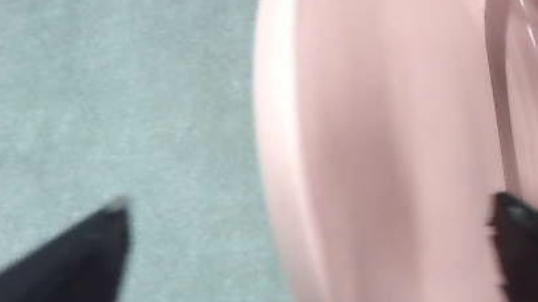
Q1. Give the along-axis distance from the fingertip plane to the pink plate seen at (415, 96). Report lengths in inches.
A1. 3.2 inches

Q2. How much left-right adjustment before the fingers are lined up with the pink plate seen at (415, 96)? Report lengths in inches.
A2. right by 1.3 inches

